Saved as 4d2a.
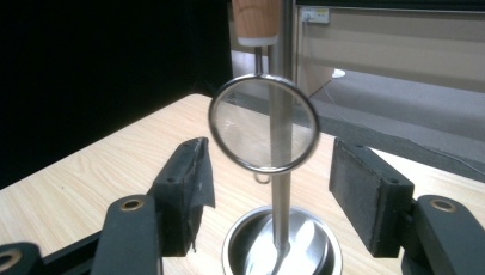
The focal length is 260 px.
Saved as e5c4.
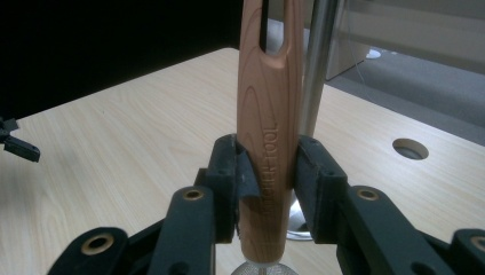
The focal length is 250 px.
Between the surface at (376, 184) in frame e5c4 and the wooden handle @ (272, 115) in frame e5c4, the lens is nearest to the wooden handle @ (272, 115) in frame e5c4.
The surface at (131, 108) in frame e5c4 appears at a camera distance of 48.0 cm.
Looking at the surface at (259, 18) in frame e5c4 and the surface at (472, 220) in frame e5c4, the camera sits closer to the surface at (259, 18) in frame e5c4.
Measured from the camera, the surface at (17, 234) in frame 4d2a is 37.6 cm away.
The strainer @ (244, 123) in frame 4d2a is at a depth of 16.4 cm.
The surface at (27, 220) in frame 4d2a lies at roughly 39.5 cm from the camera.
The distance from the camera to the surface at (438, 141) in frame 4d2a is 149.3 cm.
